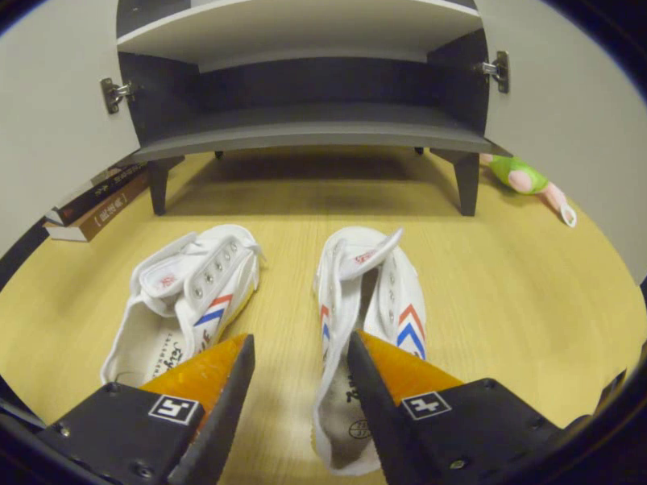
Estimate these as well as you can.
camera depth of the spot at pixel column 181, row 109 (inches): 13.9
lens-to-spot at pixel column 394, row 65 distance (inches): 14.5
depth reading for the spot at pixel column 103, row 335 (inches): 6.8
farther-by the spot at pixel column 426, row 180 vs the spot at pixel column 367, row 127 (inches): 5.9
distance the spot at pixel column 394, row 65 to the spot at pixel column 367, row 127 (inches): 11.2
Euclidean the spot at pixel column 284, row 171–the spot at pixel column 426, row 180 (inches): 9.7
